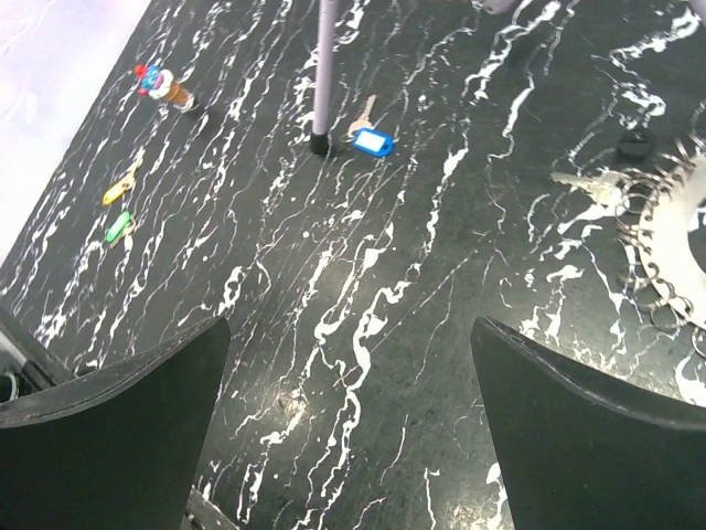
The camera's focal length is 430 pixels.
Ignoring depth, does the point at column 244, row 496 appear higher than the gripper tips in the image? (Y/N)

N

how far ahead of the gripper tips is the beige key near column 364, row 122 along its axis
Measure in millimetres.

318mm

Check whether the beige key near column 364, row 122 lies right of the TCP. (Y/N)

Y

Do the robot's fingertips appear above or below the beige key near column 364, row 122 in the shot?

below

